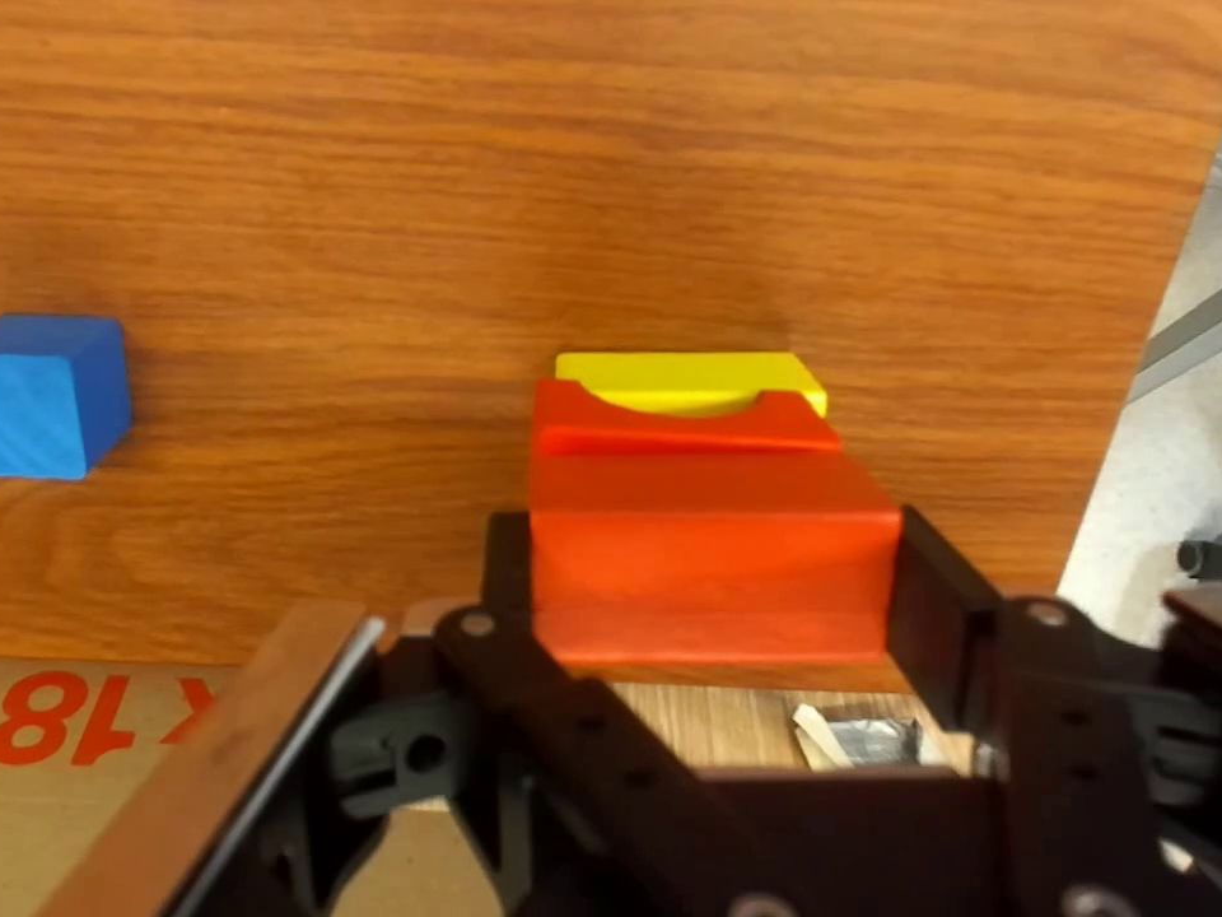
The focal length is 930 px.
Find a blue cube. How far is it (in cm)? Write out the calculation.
Position in the image: (19, 412)
Opposite edges: (31, 315), (31, 479)
Span in pixels = 479 - 315 = 164 px
True span ≈ 3.9 cm
Depth = focal length * true span / span in pixels = 930 * 3.9 / 164 = 22.1 cm
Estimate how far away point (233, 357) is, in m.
0.233
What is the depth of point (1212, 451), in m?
1.127
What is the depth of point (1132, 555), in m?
1.190
